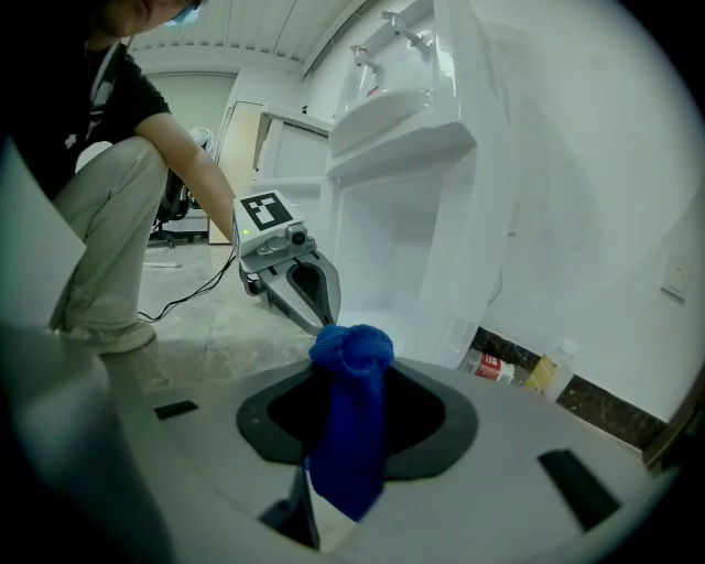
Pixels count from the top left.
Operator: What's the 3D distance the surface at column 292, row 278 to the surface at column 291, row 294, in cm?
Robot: 2.7
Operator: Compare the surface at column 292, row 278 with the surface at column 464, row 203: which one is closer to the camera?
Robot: surface at column 464, row 203
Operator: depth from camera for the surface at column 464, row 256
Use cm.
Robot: 15.1
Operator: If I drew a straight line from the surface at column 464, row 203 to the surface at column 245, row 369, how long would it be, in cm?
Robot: 44.2
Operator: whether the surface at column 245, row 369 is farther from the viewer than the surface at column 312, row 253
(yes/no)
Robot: Yes
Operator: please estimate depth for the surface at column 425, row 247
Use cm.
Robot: 36.4
